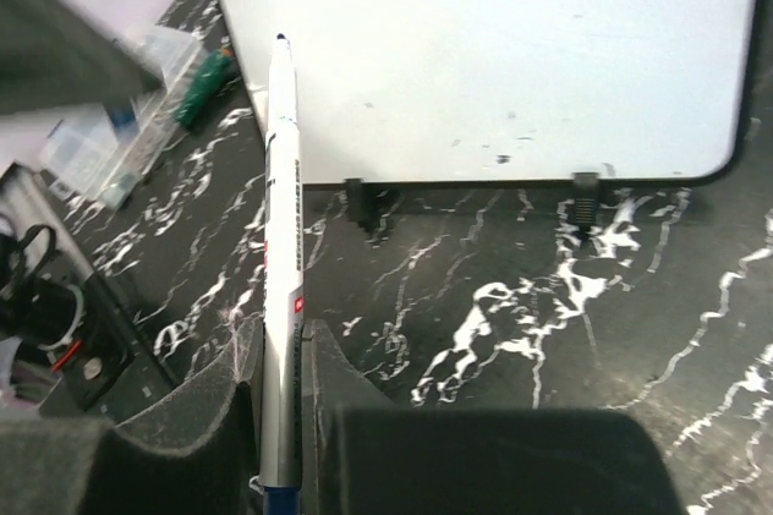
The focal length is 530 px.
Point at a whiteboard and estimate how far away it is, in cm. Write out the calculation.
Pixel: (486, 74)
Endpoints: (245, 77), (744, 77)
Apparent size = 744 - 245 = 499 px
True size: about 29.1 cm
Distance = focal length * true size / apparent size = 530 * 29.1 / 499 = 30.9 cm
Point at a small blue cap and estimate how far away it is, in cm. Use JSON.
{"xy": [280, 496], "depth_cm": 11.5}
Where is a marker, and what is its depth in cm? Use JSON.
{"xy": [284, 251], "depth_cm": 13.5}
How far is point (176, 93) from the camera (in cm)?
54.6
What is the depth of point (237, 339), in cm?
12.8
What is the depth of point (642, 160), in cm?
28.3
